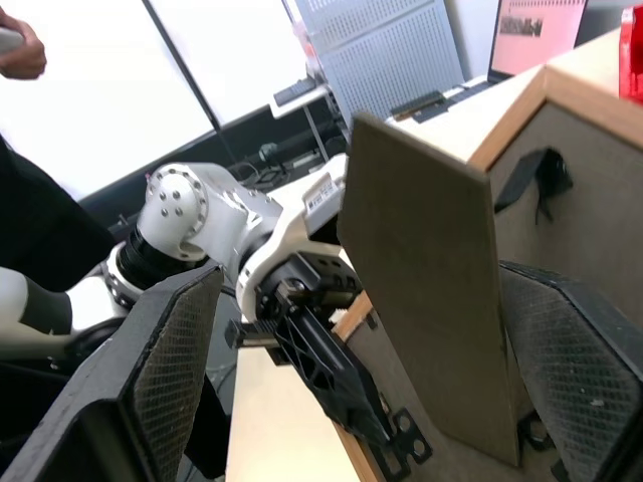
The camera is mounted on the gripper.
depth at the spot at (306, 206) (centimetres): 20
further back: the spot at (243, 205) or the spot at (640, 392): spot at (243, 205)
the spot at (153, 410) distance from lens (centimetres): 6
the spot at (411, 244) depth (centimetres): 10
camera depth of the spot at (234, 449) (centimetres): 38
